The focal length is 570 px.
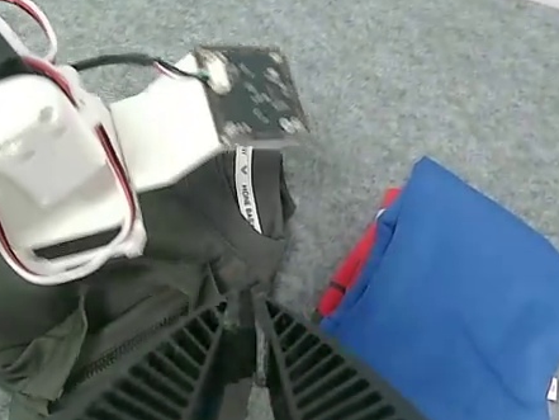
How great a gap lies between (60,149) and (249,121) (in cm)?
6.9

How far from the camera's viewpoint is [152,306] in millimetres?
329

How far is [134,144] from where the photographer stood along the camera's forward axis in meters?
0.203

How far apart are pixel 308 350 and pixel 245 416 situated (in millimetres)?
228

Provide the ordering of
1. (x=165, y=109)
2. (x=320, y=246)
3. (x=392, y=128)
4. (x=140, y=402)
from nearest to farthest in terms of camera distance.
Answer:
(x=140, y=402)
(x=165, y=109)
(x=320, y=246)
(x=392, y=128)

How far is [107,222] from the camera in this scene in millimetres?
195

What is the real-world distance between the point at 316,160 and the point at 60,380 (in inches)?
8.32

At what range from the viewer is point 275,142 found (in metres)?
0.205

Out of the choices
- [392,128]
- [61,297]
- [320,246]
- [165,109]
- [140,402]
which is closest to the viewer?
[140,402]

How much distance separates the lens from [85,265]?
0.667 ft

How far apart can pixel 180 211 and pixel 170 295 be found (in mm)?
54

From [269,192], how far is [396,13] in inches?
8.39

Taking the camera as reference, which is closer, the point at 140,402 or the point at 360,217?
the point at 140,402

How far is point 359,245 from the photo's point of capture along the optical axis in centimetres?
37.0

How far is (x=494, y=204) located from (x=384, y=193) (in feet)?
0.249

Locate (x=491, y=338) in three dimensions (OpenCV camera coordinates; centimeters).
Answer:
(12.3, 7.5, 33.0)

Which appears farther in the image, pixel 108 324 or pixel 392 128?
pixel 392 128

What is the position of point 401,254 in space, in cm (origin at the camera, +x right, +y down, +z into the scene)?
(7.2, 2.6, 33.4)

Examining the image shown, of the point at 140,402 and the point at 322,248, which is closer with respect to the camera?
the point at 140,402

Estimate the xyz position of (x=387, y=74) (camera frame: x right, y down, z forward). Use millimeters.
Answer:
(85, -107, 451)

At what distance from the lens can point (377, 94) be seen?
44.0cm

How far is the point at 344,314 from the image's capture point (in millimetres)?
317

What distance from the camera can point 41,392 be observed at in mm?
296
